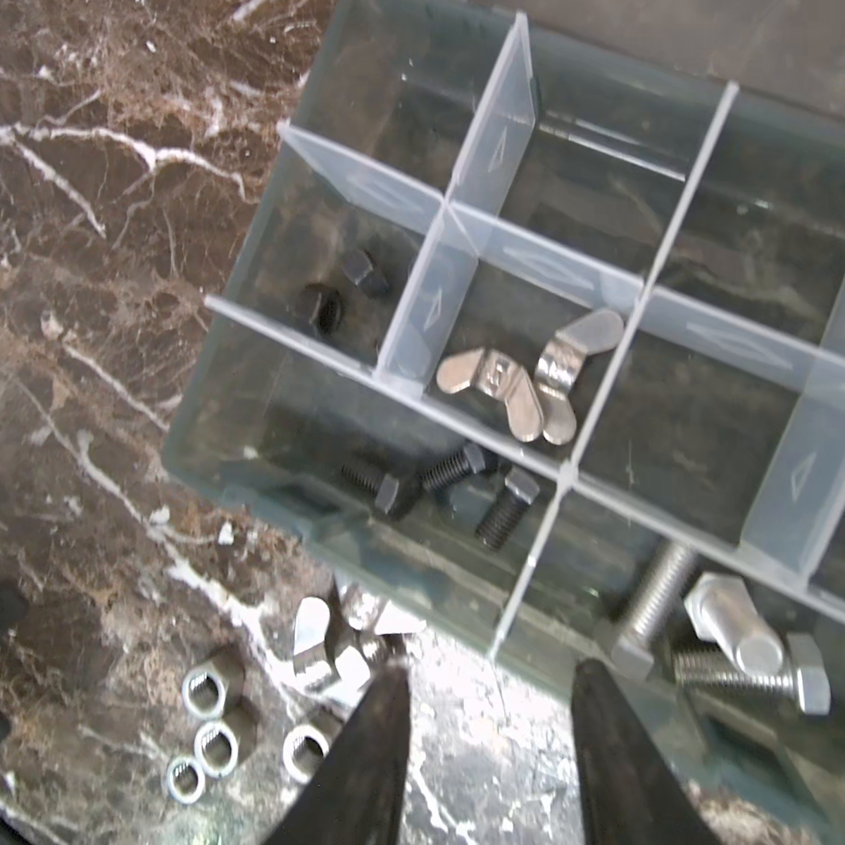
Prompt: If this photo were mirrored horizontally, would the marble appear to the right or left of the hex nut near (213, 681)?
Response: right

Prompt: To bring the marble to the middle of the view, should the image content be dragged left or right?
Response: right

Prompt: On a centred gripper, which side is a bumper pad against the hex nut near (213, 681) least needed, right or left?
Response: right

